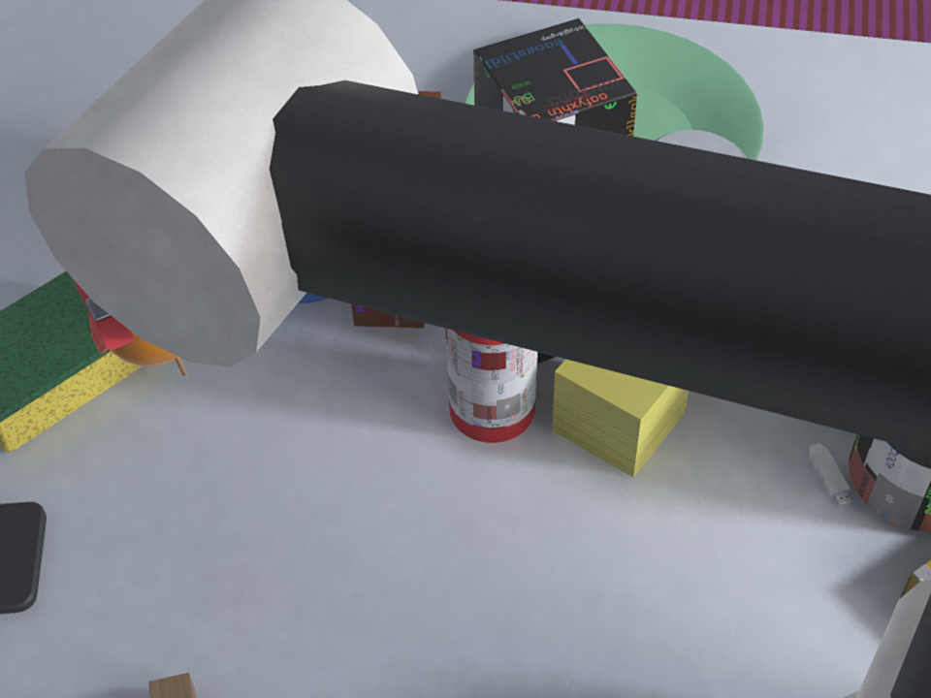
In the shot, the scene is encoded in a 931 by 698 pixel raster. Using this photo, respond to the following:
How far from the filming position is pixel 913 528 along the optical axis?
0.822 meters

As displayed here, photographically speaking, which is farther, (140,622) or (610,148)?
(140,622)

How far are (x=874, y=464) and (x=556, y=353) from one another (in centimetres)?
38.3

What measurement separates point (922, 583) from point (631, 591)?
18.9 centimetres

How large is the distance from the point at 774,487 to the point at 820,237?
1.436ft

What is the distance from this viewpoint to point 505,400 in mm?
842

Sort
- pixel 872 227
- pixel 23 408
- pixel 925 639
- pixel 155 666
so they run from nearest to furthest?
pixel 872 227 < pixel 925 639 < pixel 155 666 < pixel 23 408

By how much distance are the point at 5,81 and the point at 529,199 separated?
74.3 cm

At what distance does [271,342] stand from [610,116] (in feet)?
0.930

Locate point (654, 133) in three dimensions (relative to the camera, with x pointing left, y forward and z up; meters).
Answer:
(-0.136, 1.036, 0.156)

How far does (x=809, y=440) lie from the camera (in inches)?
34.26

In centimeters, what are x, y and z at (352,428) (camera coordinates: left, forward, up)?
(6.9, 88.3, -4.9)

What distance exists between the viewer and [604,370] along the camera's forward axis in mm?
832

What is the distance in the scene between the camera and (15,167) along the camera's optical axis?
1.033 m

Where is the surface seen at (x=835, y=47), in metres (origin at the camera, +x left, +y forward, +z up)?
(-0.282, 1.098, 0.230)

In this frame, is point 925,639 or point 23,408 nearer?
point 925,639

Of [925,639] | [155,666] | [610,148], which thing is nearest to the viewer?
[610,148]

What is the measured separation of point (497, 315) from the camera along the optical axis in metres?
0.480

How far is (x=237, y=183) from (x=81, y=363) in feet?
1.377

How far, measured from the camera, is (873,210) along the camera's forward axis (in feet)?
1.437

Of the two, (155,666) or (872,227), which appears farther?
(155,666)

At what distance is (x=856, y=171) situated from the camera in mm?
1014

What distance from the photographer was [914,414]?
16.98 inches
